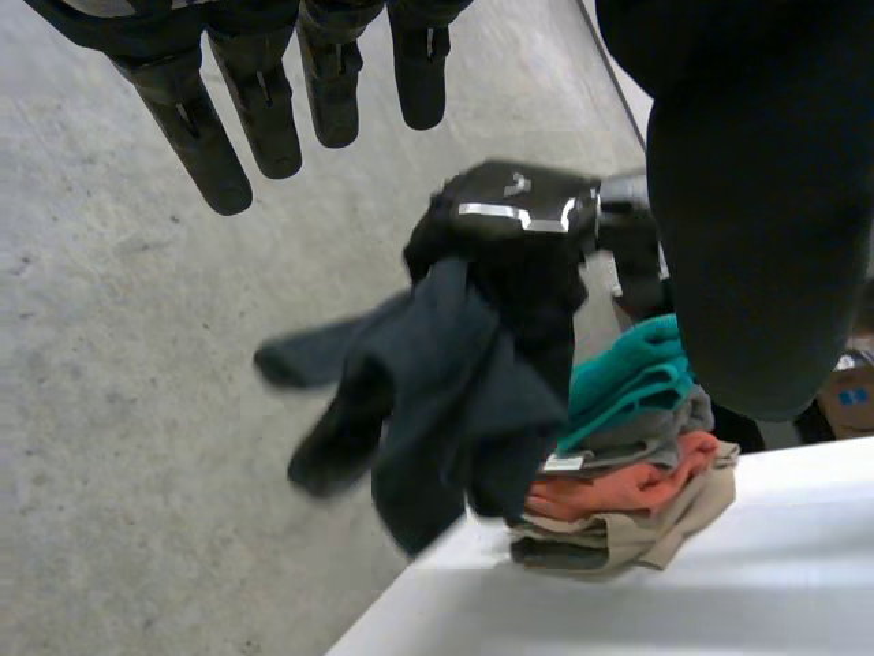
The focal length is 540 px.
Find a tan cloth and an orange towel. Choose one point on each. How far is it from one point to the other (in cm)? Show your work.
Tan cloth: at (630, 539), depth ~ 53.7 cm
Orange towel: at (638, 485), depth ~ 54.1 cm
Gap in the image plane ~ 5.4 cm
Depth gap = 54.1 - 53.7 = 0.4 cm
Total distance = sqrt(gap in the image plane**2 + depth gap**2) = sqrt(5.4**2 + 0.4**2) = 5.4 cm
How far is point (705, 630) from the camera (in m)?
0.433
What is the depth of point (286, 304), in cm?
80.3
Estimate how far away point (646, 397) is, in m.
0.524
